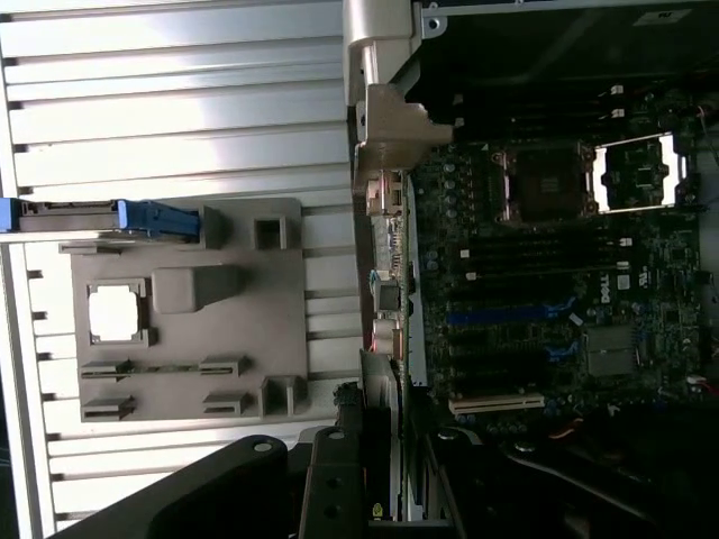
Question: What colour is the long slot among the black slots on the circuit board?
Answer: Blue

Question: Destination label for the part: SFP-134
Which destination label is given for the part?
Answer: SFP-134

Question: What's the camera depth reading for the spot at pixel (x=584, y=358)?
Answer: 41.5 centimetres

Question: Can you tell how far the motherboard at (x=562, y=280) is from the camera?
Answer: 41.1 centimetres

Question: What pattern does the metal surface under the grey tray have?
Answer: It has parallel raised strips with grooves running between them.

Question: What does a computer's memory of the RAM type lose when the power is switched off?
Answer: Its stored data

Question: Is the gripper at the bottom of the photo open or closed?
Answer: The gripper looks closed, or nearly so, with its fingers close together.

